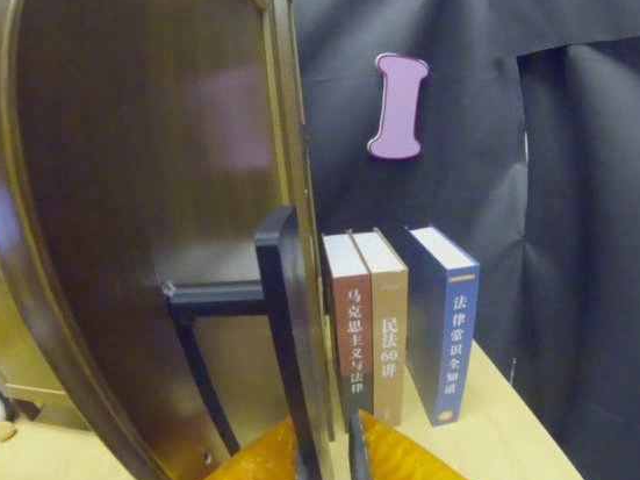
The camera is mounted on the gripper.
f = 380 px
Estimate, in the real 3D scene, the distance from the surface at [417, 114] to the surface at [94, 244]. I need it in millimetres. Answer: 1018 mm
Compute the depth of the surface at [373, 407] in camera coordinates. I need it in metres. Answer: 0.489 m
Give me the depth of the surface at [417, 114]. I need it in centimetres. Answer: 96.1 cm
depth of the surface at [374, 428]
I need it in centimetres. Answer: 11.9 cm
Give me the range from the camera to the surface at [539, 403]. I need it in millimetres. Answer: 904 mm
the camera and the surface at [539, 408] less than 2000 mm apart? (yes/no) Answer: yes
